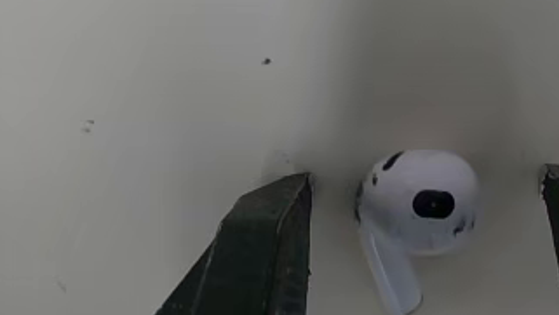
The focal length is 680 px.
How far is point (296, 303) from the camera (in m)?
0.082
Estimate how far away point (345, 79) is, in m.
0.096
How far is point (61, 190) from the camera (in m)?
0.101
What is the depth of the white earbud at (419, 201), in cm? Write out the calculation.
Real size ≈ 2.2 cm
Edges: (371, 271), (453, 154)
Size in the image = √((453 - 371)² + (271 - 154)²) = 143 px
Depth = focal length × real size / size in the image = 680 × 2.2 / 143 = 10.5 cm
